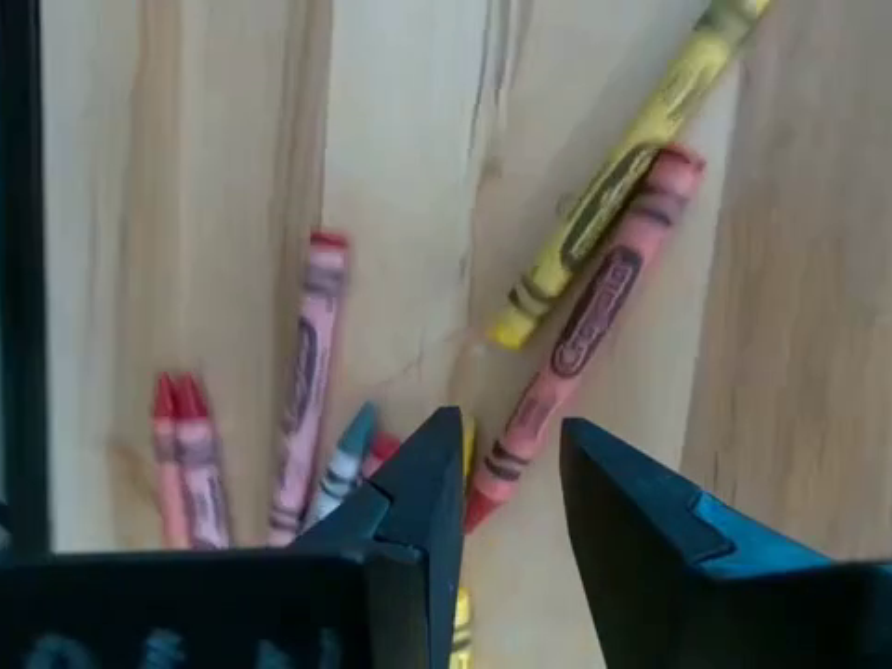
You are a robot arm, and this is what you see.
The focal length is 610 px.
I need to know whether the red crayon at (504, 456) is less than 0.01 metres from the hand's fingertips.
no
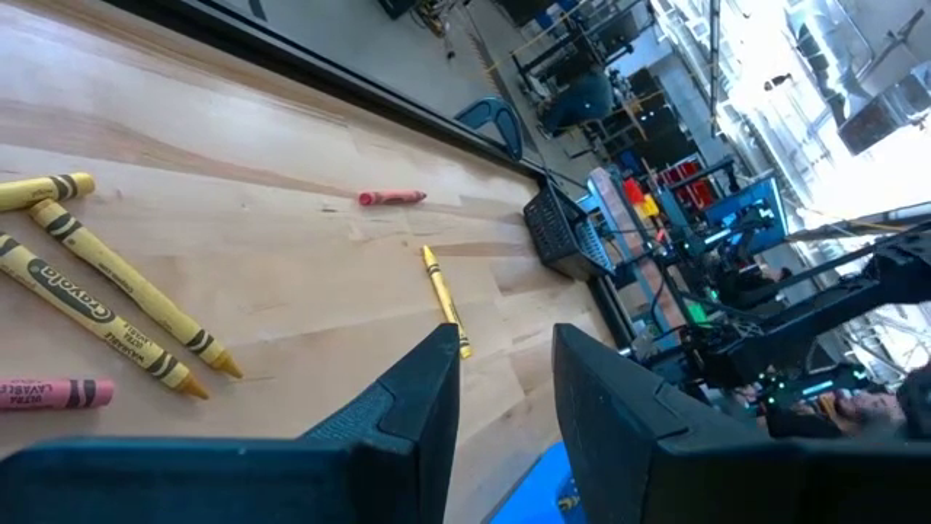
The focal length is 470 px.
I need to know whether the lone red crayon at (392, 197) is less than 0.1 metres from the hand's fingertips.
no
